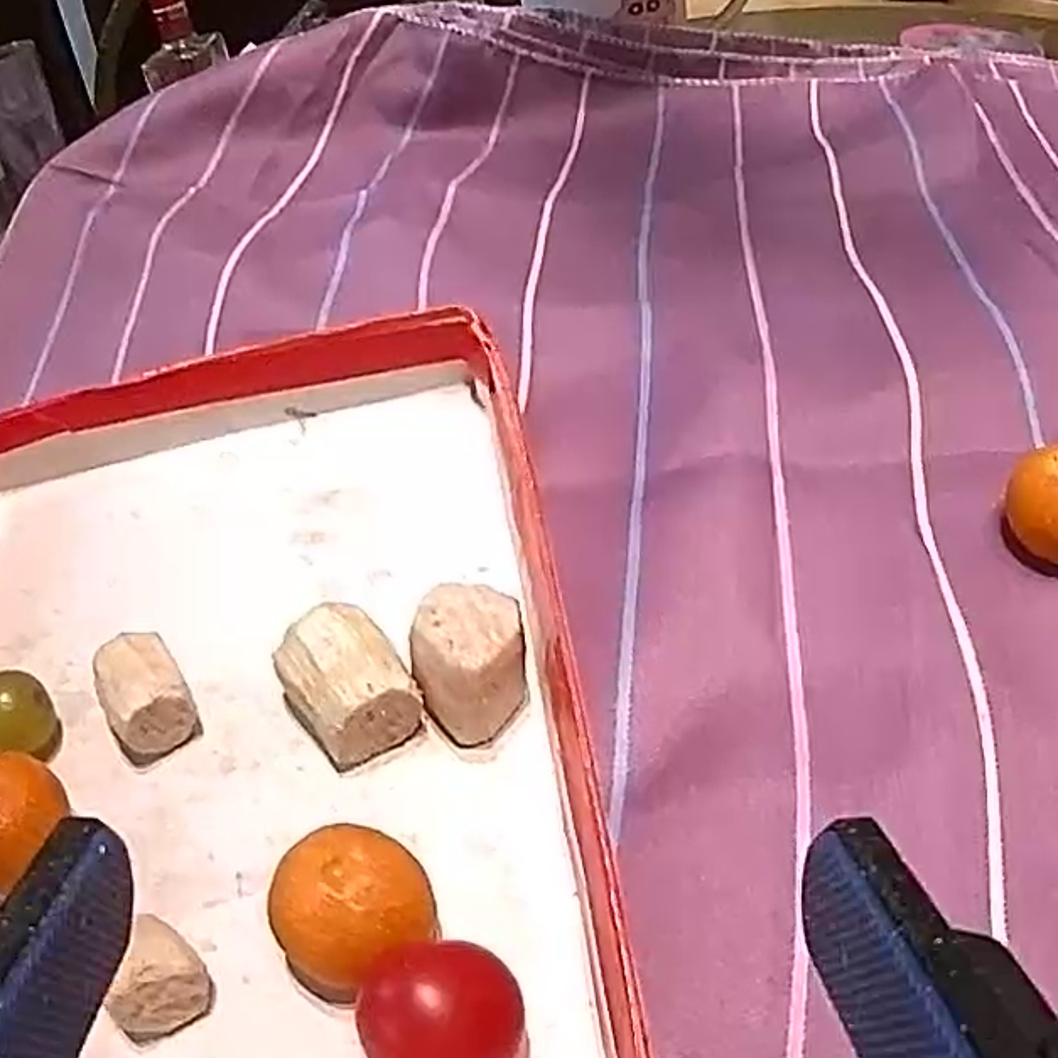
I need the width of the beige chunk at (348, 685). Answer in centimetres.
About 3 centimetres, judging by the image.

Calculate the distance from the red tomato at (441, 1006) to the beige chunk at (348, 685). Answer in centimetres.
They're about 9 centimetres apart.

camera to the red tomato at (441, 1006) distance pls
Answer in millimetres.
Somewhere near 172 millimetres.

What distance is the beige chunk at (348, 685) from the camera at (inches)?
Looks like 9 inches.

